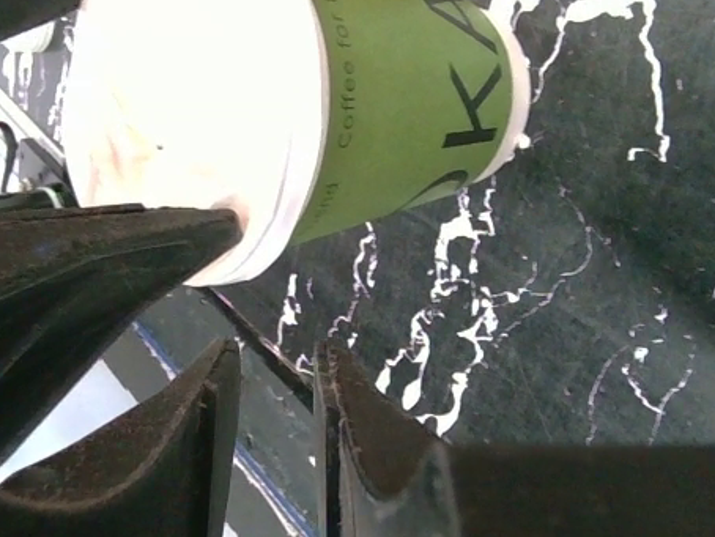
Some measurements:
Relative to my fingertips, how far to the side is the white-lidded cup near <298, 90> in cm?
0.7 to the right
How much does the wrist need to advance for the fingertips to be even with the white-lidded cup near <298, 90> in cm? Just the number.
3.1
